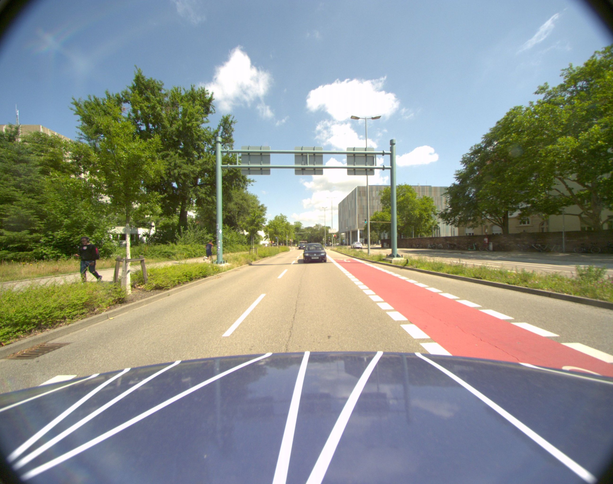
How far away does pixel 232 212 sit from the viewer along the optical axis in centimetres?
3450

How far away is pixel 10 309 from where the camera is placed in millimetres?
3742

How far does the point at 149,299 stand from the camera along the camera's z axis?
251 inches

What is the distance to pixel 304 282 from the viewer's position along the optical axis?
9.01m

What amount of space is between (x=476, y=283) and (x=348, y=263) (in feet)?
29.1

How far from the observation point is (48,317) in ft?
12.7

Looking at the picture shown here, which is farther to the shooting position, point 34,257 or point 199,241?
point 199,241

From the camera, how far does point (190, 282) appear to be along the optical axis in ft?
28.9

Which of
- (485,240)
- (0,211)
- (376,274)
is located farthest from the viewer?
(485,240)

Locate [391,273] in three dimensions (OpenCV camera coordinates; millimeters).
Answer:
(4052, 1392, 10396)

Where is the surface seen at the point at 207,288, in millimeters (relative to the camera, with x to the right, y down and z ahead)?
(-3860, 1703, 8248)

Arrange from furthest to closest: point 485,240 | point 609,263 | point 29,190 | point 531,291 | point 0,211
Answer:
point 485,240 → point 609,263 → point 29,190 → point 0,211 → point 531,291

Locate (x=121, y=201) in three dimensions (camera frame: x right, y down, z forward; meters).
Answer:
(-5.37, -1.24, 6.20)

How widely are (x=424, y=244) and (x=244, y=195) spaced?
3535 cm

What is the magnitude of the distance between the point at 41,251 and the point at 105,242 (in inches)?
106

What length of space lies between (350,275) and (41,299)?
941 centimetres

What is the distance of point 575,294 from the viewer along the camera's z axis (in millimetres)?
5159

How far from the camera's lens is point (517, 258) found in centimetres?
2033

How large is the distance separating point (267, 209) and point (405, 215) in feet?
103

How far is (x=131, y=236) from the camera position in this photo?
3359cm

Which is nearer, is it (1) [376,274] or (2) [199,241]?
(1) [376,274]

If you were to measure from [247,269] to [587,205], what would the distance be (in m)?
35.0

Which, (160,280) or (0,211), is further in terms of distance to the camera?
(0,211)
